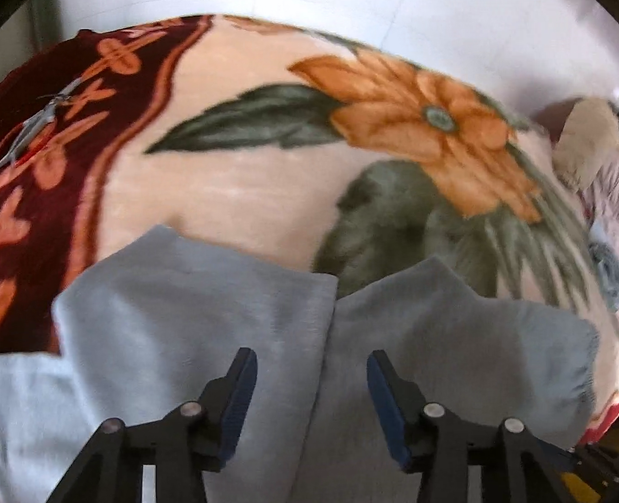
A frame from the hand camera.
**Question:** Range to the spot at pixel [228, 124]? Answer in cm.
**Answer:** 27.6 centimetres

**Question:** How far would I have to move to get from the spot at pixel [387, 423] to the spot at pixel [351, 194] in a straight line? Answer in cm.
**Answer:** 19.6 centimetres

**Question:** Depth estimate for the spot at pixel [482, 382], please. Answer in cm.
**Answer:** 16.7 centimetres

**Question:** Need depth of the spot at pixel [104, 303] from the camera. Answer in cm.
**Answer:** 11.9 centimetres

